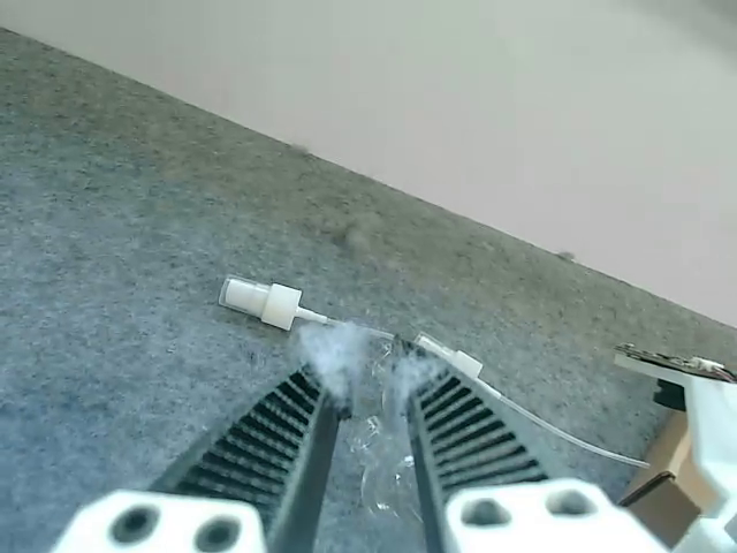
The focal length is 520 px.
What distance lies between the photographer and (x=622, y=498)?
0.288 m

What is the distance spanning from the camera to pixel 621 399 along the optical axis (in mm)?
365

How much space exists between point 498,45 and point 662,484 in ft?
1.030

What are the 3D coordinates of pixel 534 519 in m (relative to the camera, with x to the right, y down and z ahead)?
(0.024, 0.034, 0.074)

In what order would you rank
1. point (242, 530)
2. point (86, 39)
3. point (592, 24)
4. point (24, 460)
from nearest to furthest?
1. point (242, 530)
2. point (24, 460)
3. point (592, 24)
4. point (86, 39)

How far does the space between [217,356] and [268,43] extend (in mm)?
267

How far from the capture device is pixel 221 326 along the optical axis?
275 millimetres

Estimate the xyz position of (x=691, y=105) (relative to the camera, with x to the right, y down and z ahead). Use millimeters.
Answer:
(254, -134, 410)

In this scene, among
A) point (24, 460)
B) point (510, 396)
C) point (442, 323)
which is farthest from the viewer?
point (442, 323)

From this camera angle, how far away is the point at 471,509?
0.255 feet

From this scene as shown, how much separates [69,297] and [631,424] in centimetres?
34.6

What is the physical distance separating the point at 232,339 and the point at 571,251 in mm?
352

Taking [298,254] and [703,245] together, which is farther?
[703,245]

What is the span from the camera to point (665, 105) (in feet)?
1.350

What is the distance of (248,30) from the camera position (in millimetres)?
404

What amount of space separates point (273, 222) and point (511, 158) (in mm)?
217

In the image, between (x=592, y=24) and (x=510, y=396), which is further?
(x=592, y=24)

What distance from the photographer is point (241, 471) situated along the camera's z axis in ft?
0.296

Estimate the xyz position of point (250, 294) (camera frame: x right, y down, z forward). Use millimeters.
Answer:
(-63, 10, 278)

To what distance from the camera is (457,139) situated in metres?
0.441

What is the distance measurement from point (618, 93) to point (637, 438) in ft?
0.849

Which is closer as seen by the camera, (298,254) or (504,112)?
(298,254)

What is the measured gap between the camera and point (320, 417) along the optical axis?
109mm
